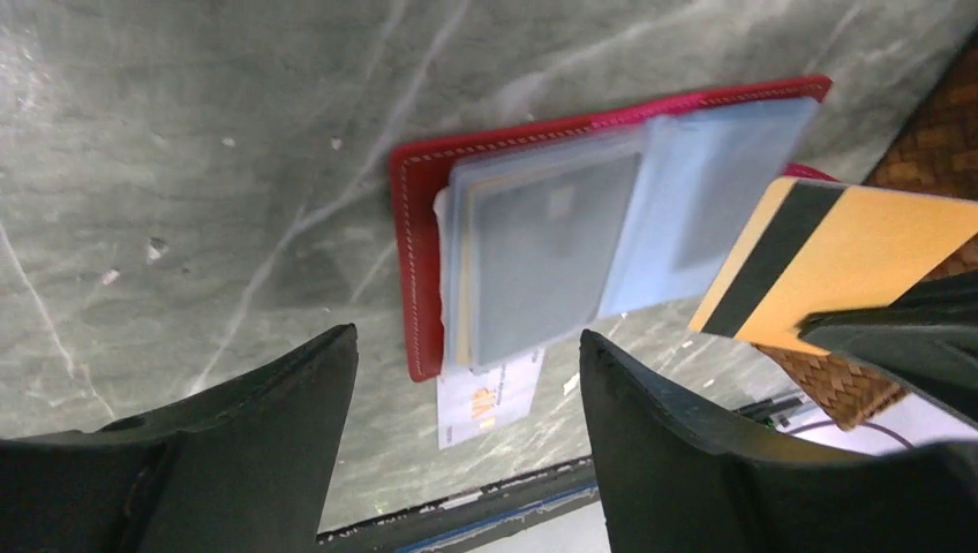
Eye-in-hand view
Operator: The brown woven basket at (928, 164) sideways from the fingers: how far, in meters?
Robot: 0.210 right
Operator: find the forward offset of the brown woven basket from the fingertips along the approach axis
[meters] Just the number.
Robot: 0.107
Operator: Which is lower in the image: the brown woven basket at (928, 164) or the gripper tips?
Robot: the gripper tips
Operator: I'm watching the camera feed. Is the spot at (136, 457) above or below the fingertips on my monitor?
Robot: below
